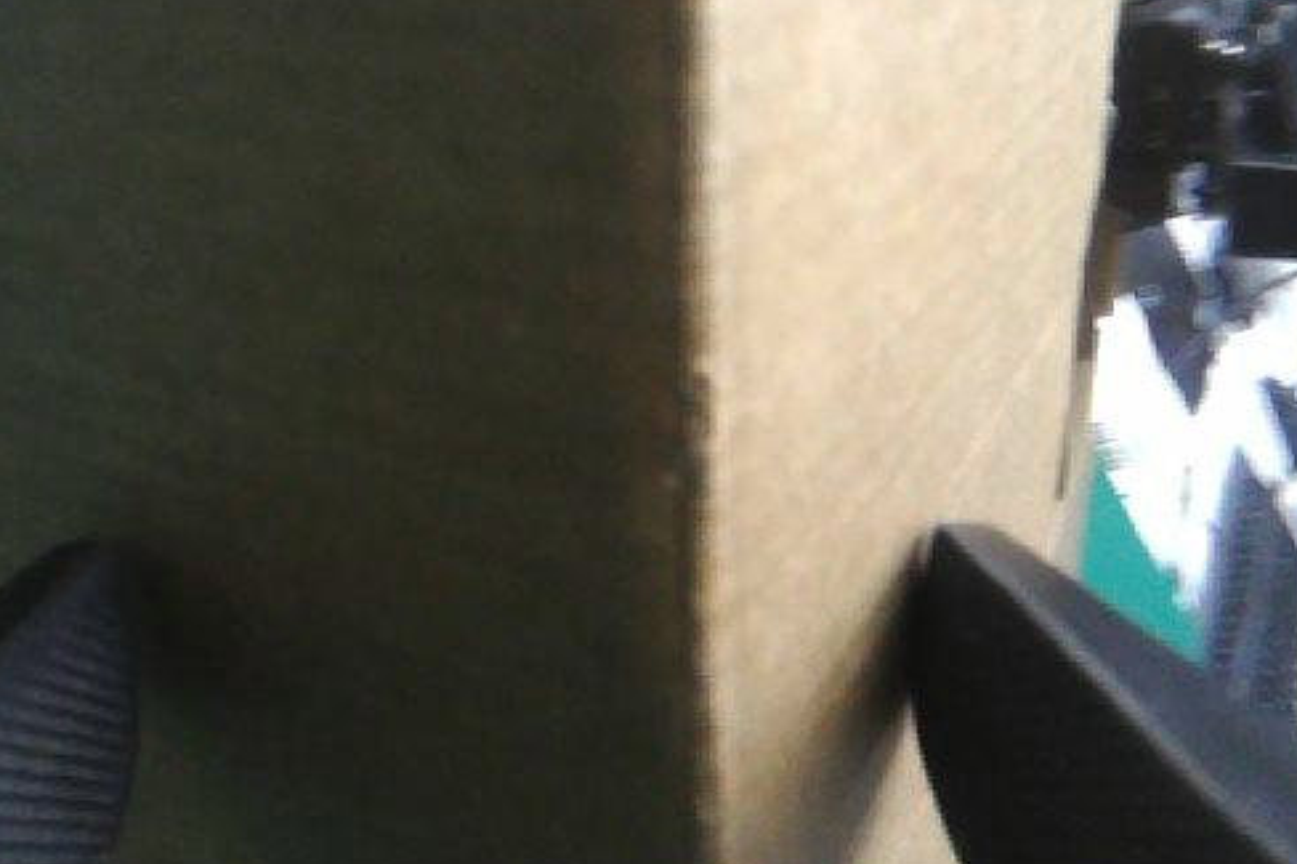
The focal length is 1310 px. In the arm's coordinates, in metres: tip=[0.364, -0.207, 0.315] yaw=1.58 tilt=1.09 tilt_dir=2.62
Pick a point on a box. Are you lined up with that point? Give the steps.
Box: at (474, 243)
Spot straight below the gripper: (528, 627)
Gap right in the image ≈ -0.037 m
Gap up in the image ≈ 0.011 m
Image right, in the arm's axes = (cos(yaw), sin(yaw)) = (cos(1.58), sin(1.58)) = (-0.009, 1.000)
Image up, in the arm's axes = (-sin(yaw), cos(yaw)) = (-1.000, -0.009)
Move = gap right × image right + gap up × image up = -0.037 × (-0.009, 1.000) + 0.011 × (-1.000, -0.009) = (-0.011, -0.037) m
New position = tip + move = (0.364, -0.207) + (-0.011, -0.037) = (0.353, -0.244) m
Length of the move = √((-0.011)² + (-0.037)²) = 0.039 m
Lined up (within 0.02 m)? 0.039 ≥ 0.02, so no
